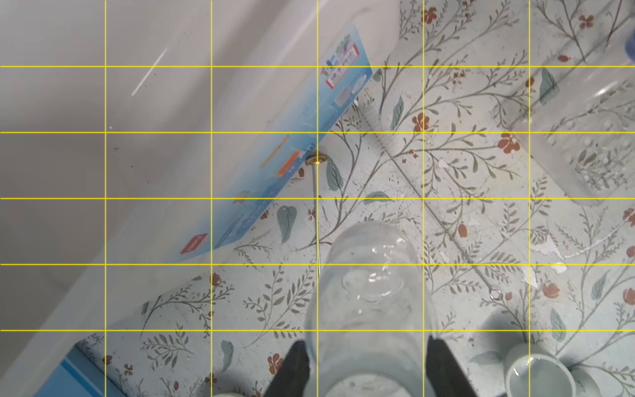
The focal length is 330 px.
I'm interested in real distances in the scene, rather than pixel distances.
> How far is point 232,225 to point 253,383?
15.7 cm.
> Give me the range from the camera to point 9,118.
28.4 cm.
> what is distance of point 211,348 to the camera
34.4 cm.
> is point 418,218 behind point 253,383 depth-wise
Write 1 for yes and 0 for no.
0
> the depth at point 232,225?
26.4 cm.
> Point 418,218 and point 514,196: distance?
8.1 cm.
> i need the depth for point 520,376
23.7 cm.
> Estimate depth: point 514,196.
25.0 cm.
